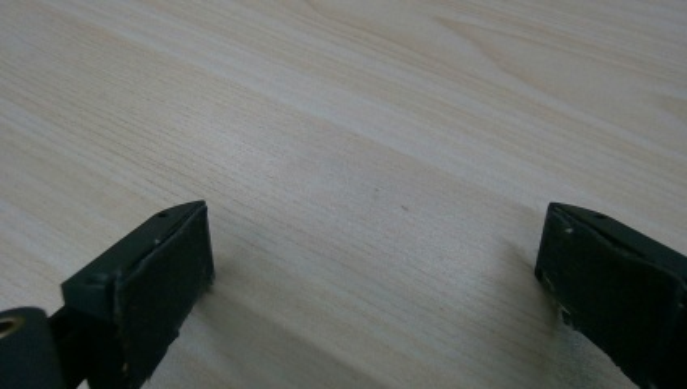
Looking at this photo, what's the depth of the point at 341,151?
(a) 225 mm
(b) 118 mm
b
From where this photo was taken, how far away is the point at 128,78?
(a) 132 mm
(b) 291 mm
a
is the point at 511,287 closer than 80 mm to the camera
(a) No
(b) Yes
a
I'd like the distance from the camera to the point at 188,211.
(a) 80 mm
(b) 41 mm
a
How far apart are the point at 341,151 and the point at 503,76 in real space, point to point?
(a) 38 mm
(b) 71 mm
b
